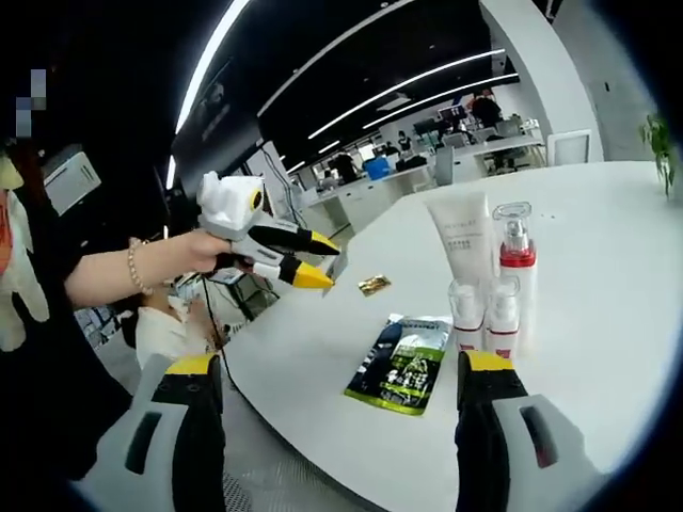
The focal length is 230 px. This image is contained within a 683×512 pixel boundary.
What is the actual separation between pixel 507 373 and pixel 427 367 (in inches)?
7.86

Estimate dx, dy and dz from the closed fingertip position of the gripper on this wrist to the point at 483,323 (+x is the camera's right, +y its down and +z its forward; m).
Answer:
(0.121, 0.005, 0.040)

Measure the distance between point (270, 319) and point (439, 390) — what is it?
1.528 feet

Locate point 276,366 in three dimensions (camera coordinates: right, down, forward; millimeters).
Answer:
(-114, 204, 375)

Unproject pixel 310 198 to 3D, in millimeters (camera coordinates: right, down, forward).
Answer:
(-492, -1003, 3809)

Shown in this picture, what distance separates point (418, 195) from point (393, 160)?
2.064 m

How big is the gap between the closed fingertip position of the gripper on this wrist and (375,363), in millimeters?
191

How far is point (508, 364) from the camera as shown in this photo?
2.81 inches

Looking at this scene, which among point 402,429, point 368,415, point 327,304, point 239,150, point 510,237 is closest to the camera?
point 510,237

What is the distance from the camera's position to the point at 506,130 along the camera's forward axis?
244.8cm

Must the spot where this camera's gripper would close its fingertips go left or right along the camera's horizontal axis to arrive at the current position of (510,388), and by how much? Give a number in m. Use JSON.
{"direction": "right", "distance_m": 0.056}

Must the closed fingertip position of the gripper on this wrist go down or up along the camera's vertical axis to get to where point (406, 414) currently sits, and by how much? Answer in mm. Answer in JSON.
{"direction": "down", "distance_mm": 120}

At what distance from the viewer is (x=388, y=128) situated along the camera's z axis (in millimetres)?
4840

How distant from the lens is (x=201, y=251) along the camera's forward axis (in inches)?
10.25

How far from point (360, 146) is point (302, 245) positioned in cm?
550.8

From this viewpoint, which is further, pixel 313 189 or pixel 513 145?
pixel 313 189

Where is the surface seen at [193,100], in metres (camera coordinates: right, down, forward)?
(-1.544, -1.667, 1.597)

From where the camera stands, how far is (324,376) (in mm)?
311

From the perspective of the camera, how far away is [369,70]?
2958mm

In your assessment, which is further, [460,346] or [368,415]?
[368,415]

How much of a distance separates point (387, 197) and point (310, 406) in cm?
267.6

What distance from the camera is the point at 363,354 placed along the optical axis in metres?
0.321

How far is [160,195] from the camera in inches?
42.17

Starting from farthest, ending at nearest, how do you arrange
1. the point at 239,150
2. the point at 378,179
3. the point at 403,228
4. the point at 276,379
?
the point at 378,179
the point at 403,228
the point at 239,150
the point at 276,379

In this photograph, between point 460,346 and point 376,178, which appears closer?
point 460,346

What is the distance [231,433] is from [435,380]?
0.310 m

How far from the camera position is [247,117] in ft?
1.761
